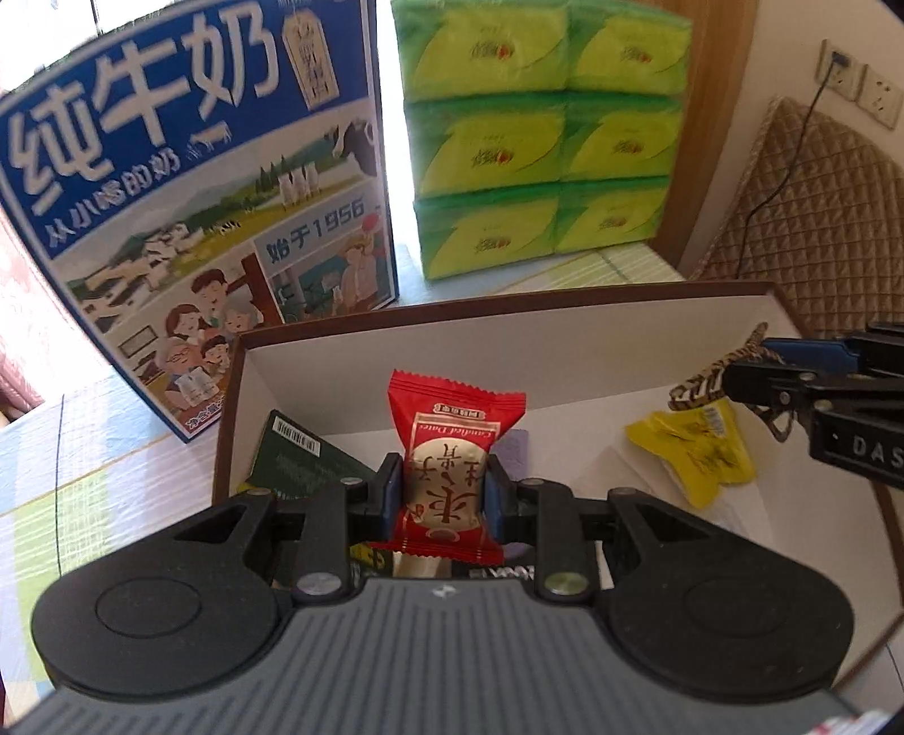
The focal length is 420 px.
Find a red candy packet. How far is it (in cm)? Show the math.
Position in the image: (447, 422)
Endpoints: (433, 555), (459, 382)
Span in pixels = sqrt((459 - 433)^2 + (555 - 382)^2) = 175 px
True span: about 6.5 cm
Depth = focal length * true span / span in pixels = 420 * 6.5 / 175 = 15.6 cm
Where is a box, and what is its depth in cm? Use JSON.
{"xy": [594, 358], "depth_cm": 26.0}
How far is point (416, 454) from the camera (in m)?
0.139
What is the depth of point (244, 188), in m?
0.205
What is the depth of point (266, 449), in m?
0.206
